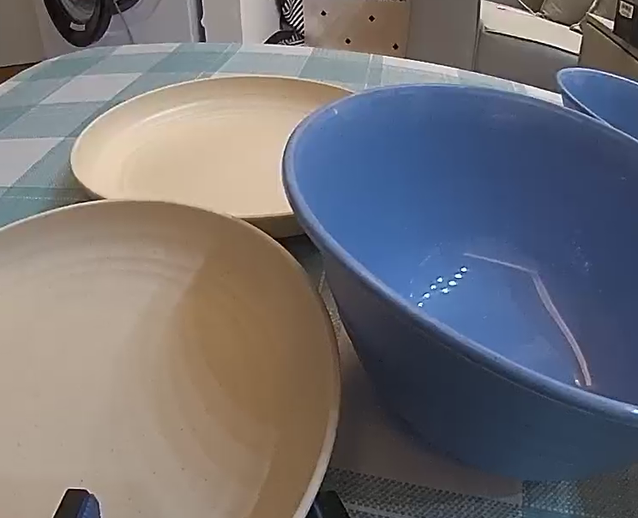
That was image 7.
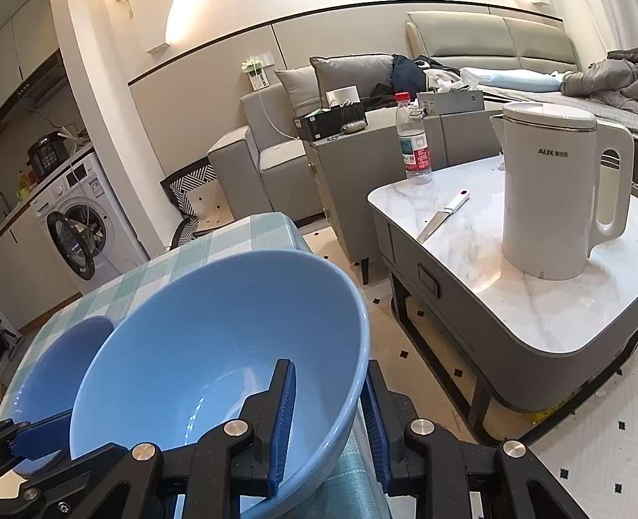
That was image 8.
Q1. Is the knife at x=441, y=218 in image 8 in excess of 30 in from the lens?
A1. no

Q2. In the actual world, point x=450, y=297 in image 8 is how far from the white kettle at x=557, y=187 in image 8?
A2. 9.4 in

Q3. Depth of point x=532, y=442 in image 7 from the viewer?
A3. 4.4 in

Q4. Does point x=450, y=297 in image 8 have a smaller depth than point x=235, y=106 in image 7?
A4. no

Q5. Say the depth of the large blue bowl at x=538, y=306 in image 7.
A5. 8.3 in

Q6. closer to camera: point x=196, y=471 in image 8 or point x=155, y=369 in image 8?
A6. point x=196, y=471 in image 8

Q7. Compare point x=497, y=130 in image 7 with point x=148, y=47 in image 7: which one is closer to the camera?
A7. point x=497, y=130 in image 7

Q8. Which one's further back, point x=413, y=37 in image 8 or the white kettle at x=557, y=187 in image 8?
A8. point x=413, y=37 in image 8

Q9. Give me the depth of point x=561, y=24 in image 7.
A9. 58.9 in

